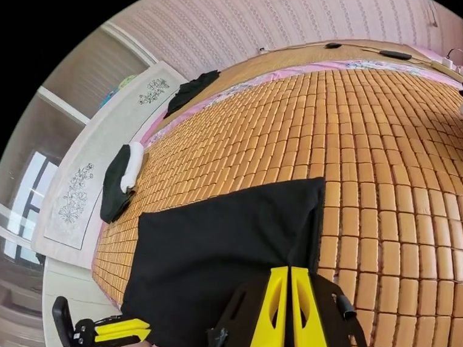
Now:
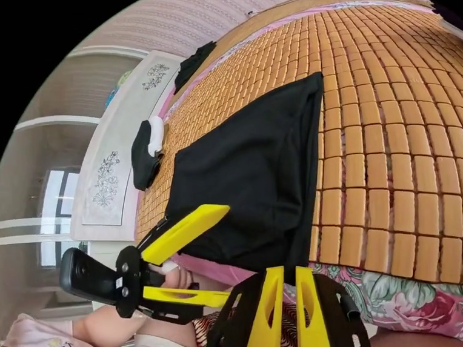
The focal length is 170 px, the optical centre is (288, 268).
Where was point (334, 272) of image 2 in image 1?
out of view
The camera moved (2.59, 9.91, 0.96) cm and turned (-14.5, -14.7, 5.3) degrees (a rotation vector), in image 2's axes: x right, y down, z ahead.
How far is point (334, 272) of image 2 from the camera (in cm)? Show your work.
In image 1: out of view, so can't triangulate
Depth by eye: about 15.3 cm
